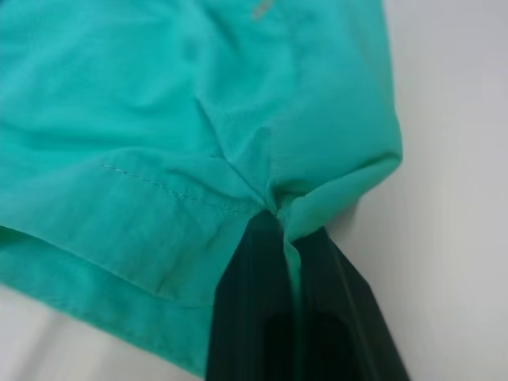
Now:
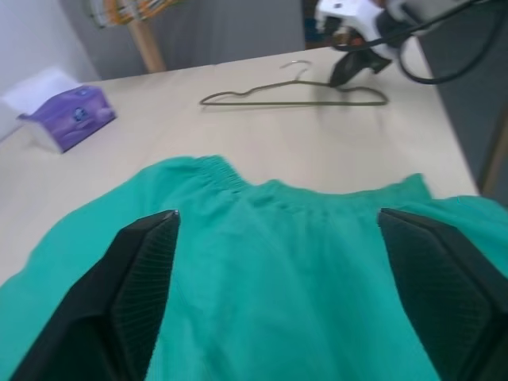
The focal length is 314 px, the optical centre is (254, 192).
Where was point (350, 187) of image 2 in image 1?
out of view
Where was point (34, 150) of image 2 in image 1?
out of view
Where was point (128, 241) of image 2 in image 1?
on the gripper
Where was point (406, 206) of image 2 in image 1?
out of view
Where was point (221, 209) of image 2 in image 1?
out of view
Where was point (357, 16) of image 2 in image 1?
out of view
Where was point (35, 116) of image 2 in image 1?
out of view
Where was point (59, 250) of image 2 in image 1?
out of view
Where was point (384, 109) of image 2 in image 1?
out of view
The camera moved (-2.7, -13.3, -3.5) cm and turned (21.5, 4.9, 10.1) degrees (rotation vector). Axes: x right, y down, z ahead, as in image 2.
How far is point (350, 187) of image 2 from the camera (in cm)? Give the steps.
Same point in image 1: out of view, so can't triangulate
Depth by eye: about 31.0 cm
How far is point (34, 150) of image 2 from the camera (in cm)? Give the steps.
Same point in image 1: out of view, so can't triangulate
Depth by eye: about 54.1 cm
